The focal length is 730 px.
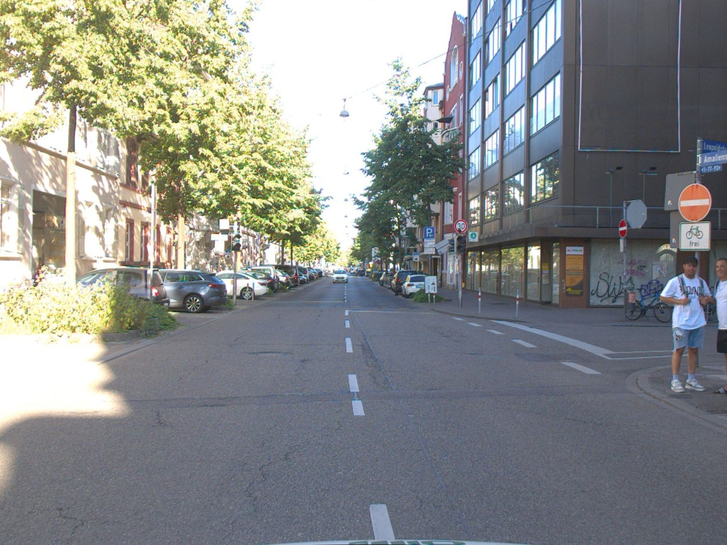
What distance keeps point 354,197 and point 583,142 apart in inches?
1406

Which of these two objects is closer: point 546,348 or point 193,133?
point 546,348

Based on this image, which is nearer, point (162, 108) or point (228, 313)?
point (228, 313)

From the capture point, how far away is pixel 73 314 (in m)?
15.3

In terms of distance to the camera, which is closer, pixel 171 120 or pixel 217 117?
pixel 217 117

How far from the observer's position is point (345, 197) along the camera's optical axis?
64767 mm

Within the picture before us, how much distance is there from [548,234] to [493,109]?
674 inches

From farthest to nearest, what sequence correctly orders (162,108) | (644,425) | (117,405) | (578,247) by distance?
(578,247) > (162,108) > (117,405) > (644,425)

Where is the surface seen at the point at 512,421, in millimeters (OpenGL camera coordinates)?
(1559, -1482, -7672)

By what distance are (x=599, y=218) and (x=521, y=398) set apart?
21789 mm

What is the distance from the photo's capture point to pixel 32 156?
25972 millimetres

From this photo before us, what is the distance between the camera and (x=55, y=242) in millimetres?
30063

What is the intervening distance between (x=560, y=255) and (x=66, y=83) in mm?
20396

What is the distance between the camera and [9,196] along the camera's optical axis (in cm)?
2487

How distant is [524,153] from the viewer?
35.7m

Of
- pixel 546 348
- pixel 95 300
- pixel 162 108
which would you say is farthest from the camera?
pixel 162 108

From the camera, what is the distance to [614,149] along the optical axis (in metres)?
29.4

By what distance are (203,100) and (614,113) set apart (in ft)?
53.0

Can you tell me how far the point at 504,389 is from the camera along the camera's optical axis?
9.71 m

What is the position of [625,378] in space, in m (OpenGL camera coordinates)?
(3.93, -1.51, -10.98)

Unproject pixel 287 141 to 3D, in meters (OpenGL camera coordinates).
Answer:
(-4.58, 7.53, -44.09)

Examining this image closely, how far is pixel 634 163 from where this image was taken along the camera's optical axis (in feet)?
96.5

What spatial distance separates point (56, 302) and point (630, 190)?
22489mm
